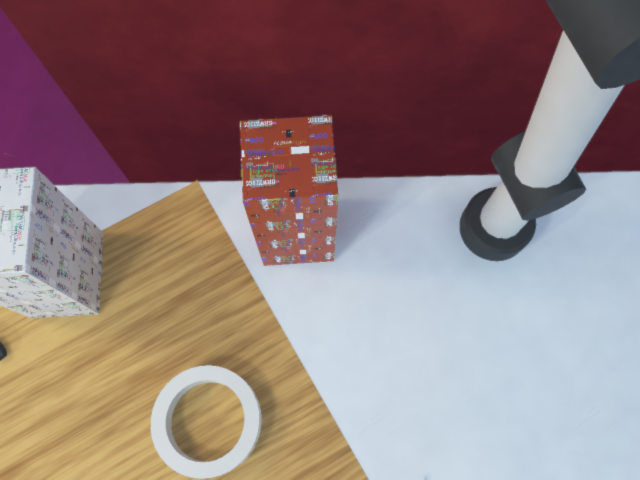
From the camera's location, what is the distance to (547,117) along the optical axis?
404 millimetres

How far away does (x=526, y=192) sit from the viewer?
51.8 cm

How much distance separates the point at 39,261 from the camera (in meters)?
0.516

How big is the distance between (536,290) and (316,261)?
236mm

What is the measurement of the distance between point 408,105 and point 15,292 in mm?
700

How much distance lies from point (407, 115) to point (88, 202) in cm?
58.5

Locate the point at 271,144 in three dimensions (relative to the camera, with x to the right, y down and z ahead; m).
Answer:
(-0.039, -0.078, 0.504)

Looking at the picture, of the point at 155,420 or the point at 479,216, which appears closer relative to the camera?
the point at 155,420

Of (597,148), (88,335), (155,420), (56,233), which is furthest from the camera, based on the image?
(597,148)

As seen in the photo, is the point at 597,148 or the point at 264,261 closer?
the point at 264,261

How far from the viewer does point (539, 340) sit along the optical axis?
0.643 metres

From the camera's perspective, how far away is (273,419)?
0.619 metres

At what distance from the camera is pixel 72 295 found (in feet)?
1.911

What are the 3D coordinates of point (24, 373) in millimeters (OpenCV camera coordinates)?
(-302, 136, 634)

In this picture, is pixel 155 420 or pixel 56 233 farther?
pixel 155 420

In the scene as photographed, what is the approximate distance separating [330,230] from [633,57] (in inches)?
12.56

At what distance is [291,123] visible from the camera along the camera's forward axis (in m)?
0.510

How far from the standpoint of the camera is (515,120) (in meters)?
1.098

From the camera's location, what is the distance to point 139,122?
107.1 cm

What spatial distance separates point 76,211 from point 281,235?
0.673 ft

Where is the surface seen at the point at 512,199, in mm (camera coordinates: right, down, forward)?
(168, -35, 543)

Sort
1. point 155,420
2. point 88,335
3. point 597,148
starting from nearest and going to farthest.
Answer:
1. point 155,420
2. point 88,335
3. point 597,148

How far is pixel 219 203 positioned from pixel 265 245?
4.65 inches
